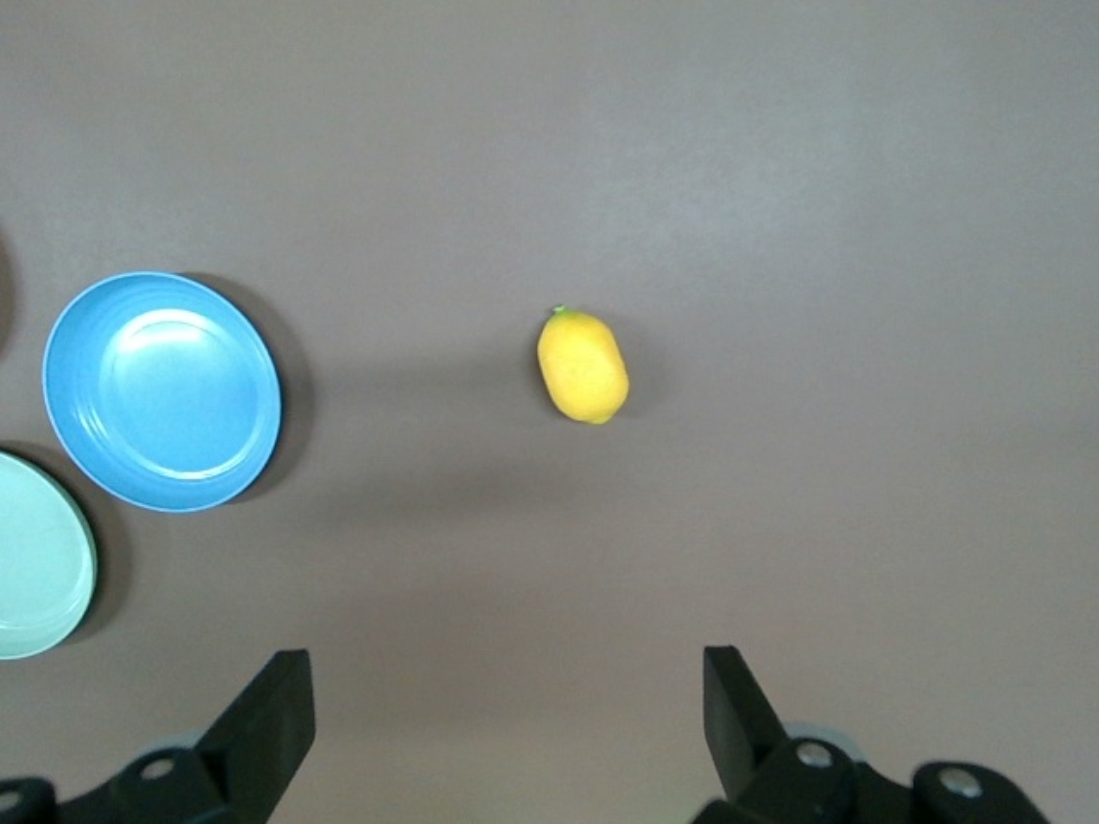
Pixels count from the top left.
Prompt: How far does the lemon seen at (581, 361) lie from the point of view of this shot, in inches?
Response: About 18.5 inches

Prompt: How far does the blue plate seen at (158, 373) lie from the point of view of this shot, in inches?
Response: About 21.6 inches

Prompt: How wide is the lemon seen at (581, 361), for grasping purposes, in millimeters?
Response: About 58 millimeters

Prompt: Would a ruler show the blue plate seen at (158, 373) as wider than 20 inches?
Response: No

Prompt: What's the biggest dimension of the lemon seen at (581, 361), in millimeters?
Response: About 91 millimeters

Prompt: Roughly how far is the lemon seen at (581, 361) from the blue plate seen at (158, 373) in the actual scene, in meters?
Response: About 0.356 meters

